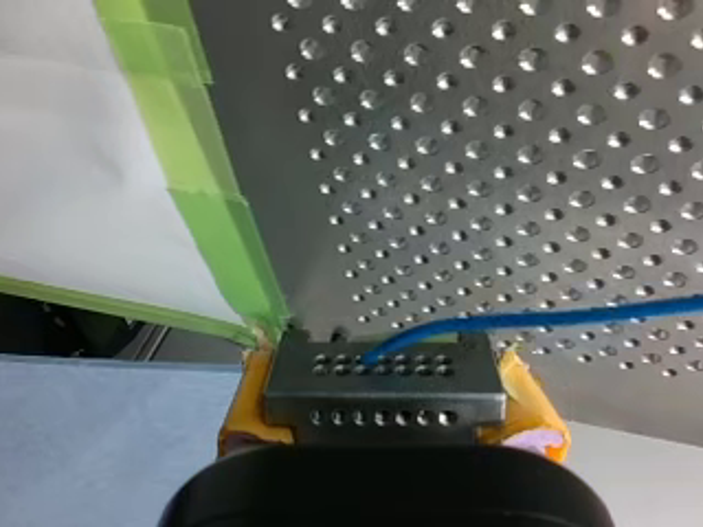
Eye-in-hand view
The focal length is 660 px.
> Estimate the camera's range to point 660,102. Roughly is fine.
around 22 cm
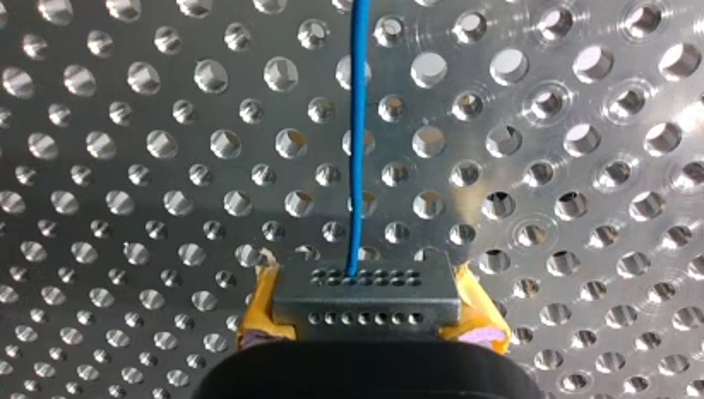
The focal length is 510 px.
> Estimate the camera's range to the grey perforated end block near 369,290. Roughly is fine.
around 11 cm
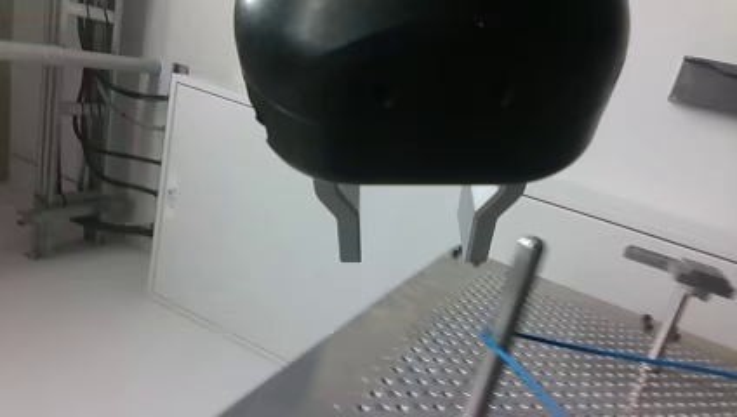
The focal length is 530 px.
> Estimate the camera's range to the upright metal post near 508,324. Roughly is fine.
around 24 cm
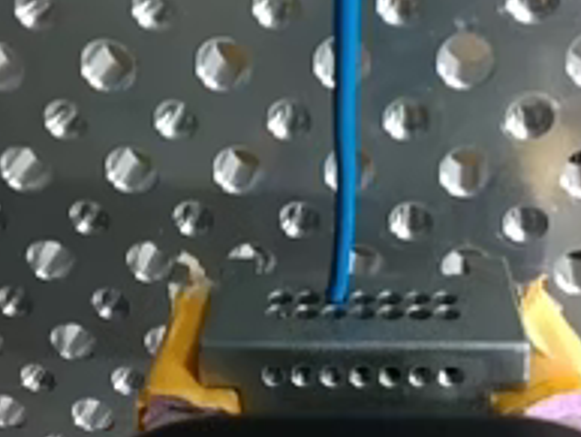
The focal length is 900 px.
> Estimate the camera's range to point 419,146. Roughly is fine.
around 15 cm
